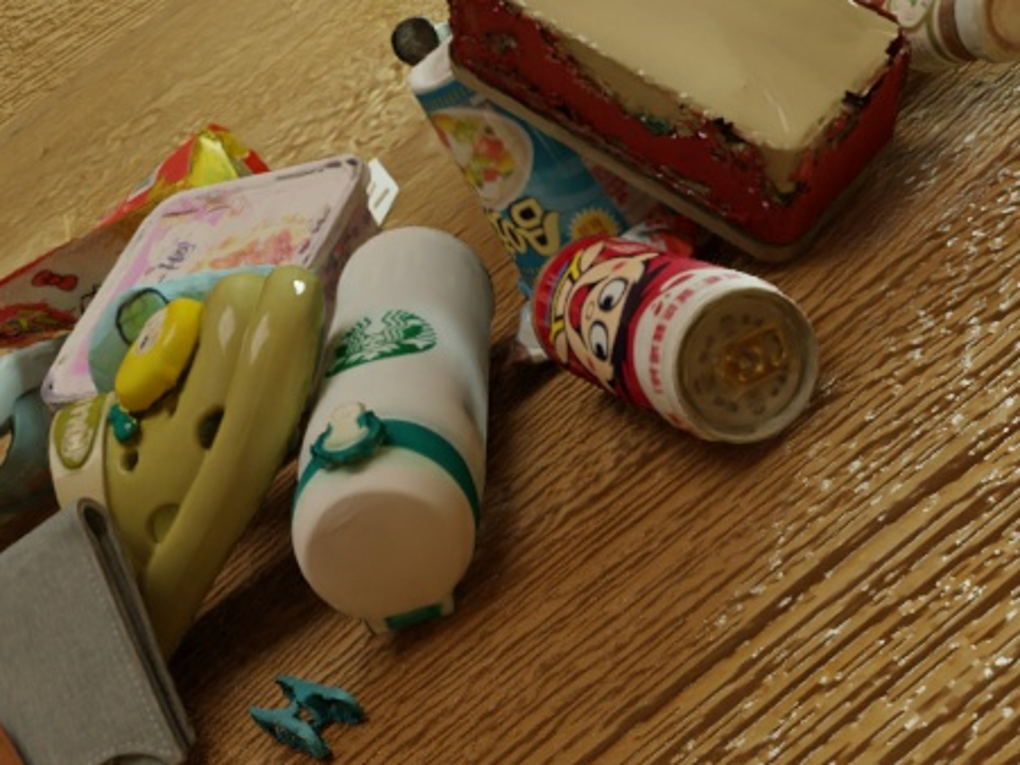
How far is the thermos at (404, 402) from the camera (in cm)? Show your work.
Opposite edges: (424, 225), (373, 630)
Real size parallel to the image plane ≈ 15.0 cm
Apparent size = √((424 - 373)² + (630 - 225)²) = 408 px
Focal length ≈ 2080 px
Depth = focal length · real size / apparent size = 2080 · 15.0 / 408 = 76.5 cm
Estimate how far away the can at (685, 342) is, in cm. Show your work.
Opposite edges: (536, 280), (812, 398)
Real size parallel to the image plane ≈ 10.1 cm
Apparent size = √((812 - 536)² + (398 - 280)²) = 300 px
Depth = focal length · real size / apparent size = 2080 · 10.1 / 300 = 70.0 cm
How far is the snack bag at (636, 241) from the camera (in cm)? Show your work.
Opposite edges: (518, 358), (695, 226)
Real size parallel to the image plane ≈ 8.7 cm
Apparent size = √((695 - 518)² + (358 - 226)²) = 221 px
Depth = focal length · real size / apparent size = 2080 · 8.7 / 221 = 81.9 cm
